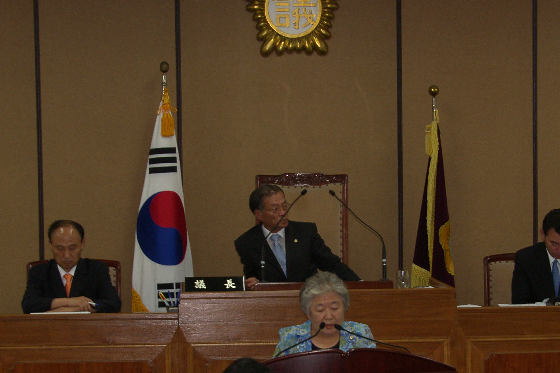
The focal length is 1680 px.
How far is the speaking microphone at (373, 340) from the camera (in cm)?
688.0
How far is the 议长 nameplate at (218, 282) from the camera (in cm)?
812.0
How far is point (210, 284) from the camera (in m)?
8.090
